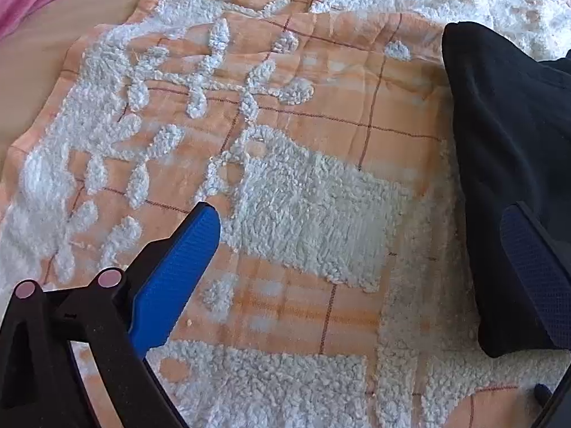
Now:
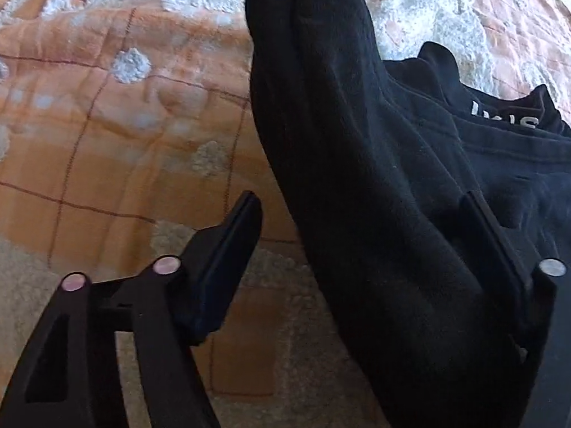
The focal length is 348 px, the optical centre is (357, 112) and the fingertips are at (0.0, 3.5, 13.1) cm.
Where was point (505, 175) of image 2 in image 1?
out of view
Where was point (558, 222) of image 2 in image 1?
out of view
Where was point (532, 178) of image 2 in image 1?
out of view
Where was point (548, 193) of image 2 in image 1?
out of view
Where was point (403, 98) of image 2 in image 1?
[557, 77]
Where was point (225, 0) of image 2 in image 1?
[449, 16]
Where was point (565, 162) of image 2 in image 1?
out of view
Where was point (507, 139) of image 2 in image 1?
out of view
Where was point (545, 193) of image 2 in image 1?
out of view
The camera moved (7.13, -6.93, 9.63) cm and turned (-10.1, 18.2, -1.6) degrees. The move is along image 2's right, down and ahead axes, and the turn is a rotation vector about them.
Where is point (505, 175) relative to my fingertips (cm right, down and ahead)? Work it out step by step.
Match in image 1: out of view, so can't triangulate
Depth by eye ~ 21.8 cm
Right of the camera ~ 10.1 cm
Down from the camera ~ 4.3 cm
Offset = (right, down, depth) - fingertips = (10.1, 4.3, 21.8) - (0.0, 3.5, 13.1) = (10.1, 0.8, 8.7) cm
Is that point where the fingertips would close? no
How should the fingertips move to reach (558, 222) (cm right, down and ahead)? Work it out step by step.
Match in image 1: out of view, so can't triangulate
Depth by eye ~ 21.7 cm
Right of the camera ~ 15.0 cm
Down from the camera ~ 8.2 cm
Offset = (right, down, depth) - fingertips = (15.0, 8.2, 21.7) - (0.0, 3.5, 13.1) = (15.0, 4.7, 8.6) cm
Is that point where the fingertips would close? no
